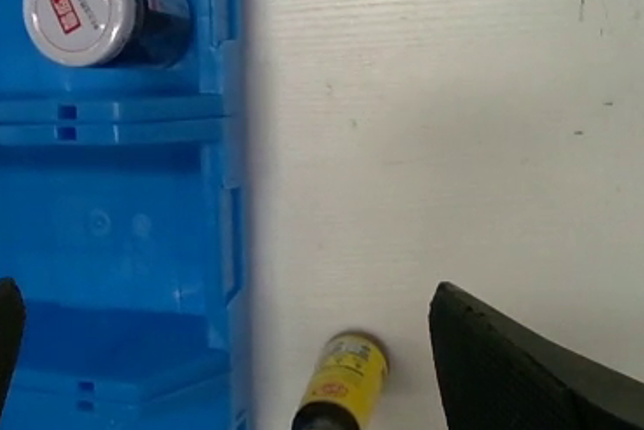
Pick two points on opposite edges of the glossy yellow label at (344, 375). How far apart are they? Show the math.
Real size ≈ 3.9 cm
Edge pixels: (319, 366), (381, 390)
Apparent size = √((381 − 319)² + (390 − 366)²) = 66 px
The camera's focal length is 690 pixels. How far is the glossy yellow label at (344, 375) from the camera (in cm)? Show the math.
Depth = focal length × real size ÷ apparent size = 690 × 3.9 ÷ 66 = 40.8 cm
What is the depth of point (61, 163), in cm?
48.2
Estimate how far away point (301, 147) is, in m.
0.433
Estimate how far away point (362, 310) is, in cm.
44.0
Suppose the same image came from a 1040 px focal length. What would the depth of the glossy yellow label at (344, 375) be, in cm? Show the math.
Depth = focal length × real size ÷ apparent size = 1040 × 3.9 ÷ 66 = 61.5 cm
